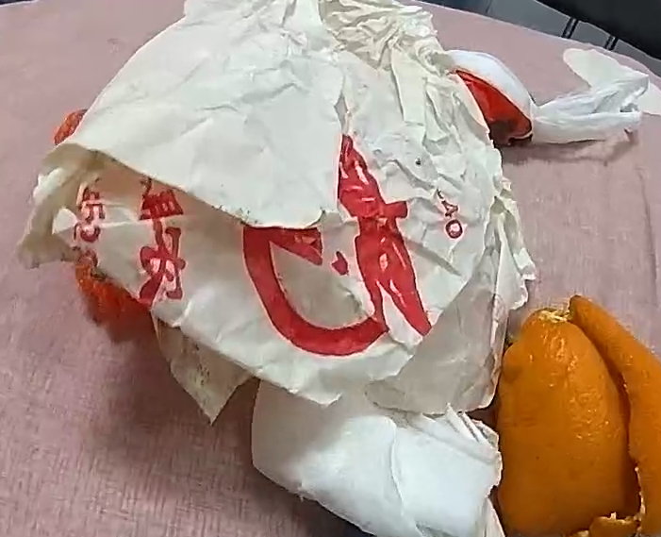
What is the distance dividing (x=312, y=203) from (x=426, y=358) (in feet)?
0.150

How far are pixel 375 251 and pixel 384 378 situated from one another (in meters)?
0.026

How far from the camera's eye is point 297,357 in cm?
10.6

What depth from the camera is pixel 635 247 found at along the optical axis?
0.192 metres

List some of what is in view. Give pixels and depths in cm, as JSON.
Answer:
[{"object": "orange peel", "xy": [581, 422], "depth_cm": 12.6}, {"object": "crumpled white tissue", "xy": [398, 495], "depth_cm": 10.3}]

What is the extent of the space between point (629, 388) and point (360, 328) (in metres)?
0.071

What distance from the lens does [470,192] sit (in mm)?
145

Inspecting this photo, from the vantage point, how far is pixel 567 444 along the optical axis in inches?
5.01

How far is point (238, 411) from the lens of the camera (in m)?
0.133

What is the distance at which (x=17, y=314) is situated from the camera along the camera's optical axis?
14.5cm

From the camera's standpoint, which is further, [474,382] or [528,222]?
[528,222]

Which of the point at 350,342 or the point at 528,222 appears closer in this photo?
the point at 350,342

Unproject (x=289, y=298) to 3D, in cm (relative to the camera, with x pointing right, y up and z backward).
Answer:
(-0.8, -0.6, -10.8)

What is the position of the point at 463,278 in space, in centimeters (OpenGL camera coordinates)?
(3.1, -0.2, -13.3)

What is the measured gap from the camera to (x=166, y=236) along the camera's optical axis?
3.78 inches

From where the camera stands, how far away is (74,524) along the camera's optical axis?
0.345ft

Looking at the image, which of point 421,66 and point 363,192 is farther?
point 421,66
